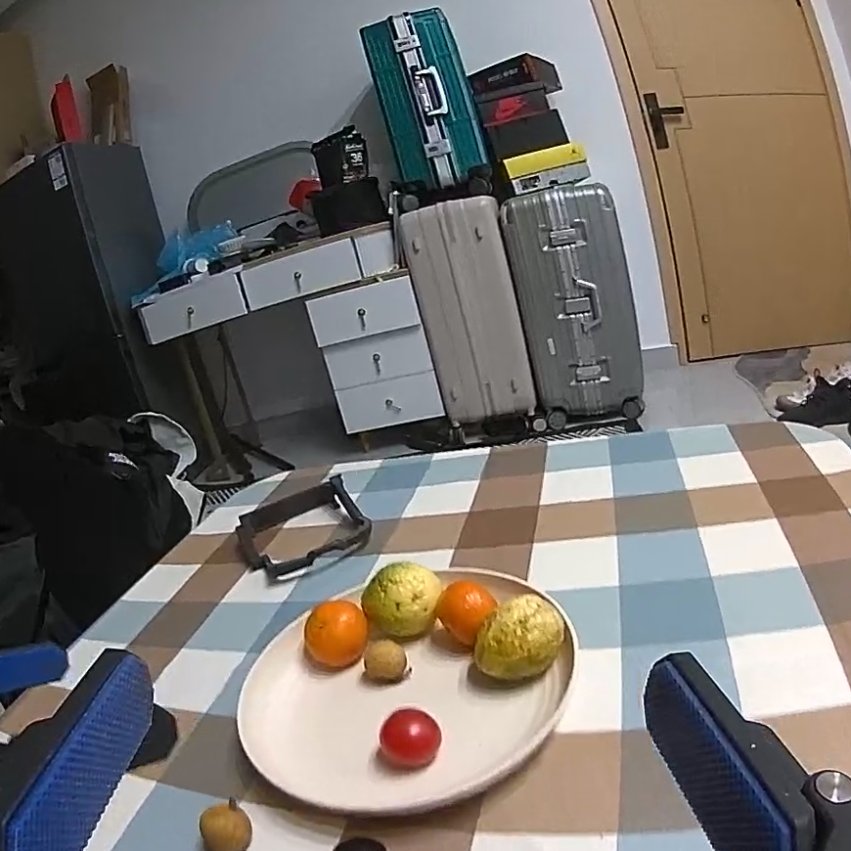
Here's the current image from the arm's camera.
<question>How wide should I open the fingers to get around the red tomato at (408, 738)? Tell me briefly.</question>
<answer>3.3 cm, roughly.</answer>
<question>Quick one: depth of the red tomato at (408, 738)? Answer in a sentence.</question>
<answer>The camera is 29.4 cm from the red tomato at (408, 738).</answer>
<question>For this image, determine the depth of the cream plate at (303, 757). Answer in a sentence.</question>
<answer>I'd estimate 32.6 cm.</answer>
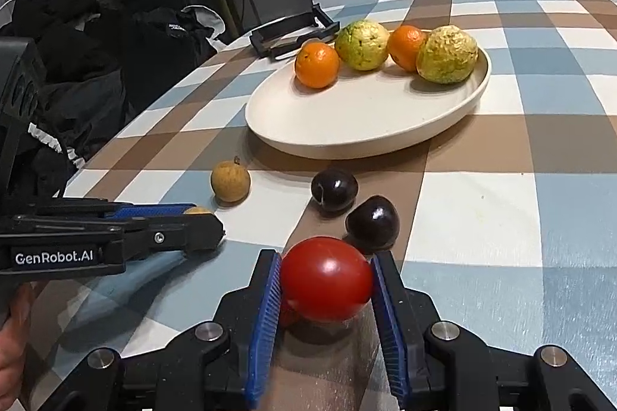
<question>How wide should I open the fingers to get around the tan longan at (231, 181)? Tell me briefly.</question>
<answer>2.8 cm, roughly.</answer>
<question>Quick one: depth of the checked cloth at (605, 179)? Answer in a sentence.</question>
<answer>The camera is 16.8 cm from the checked cloth at (605, 179).</answer>
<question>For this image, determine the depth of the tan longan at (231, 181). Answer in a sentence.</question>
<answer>I'd estimate 24.0 cm.</answer>
